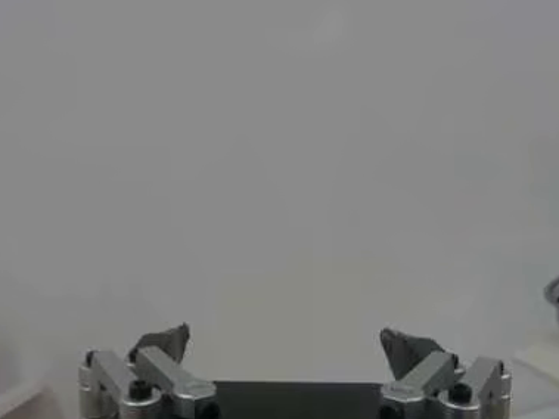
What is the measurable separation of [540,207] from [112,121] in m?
0.616

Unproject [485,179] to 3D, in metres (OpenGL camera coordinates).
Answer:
(0.288, 0.042, -0.687)

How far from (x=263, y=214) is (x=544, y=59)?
45.0 centimetres

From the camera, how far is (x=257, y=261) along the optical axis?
0.688 metres

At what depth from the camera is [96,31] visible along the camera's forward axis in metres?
0.699

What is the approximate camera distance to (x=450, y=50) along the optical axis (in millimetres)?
691

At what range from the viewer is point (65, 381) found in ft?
2.292

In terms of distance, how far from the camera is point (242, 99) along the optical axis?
0.692m

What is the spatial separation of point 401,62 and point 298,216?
258 millimetres

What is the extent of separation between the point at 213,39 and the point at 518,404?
0.659 meters

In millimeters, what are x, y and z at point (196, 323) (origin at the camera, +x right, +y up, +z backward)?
(-119, -164, -691)

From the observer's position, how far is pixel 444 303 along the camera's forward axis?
683mm

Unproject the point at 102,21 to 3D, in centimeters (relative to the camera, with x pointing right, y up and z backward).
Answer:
(-25.5, 27.0, -69.9)

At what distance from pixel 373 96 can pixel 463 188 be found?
0.587ft

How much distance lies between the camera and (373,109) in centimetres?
68.9

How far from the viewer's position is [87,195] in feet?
2.286

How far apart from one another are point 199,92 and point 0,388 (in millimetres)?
527

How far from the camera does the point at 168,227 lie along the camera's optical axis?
0.692 metres
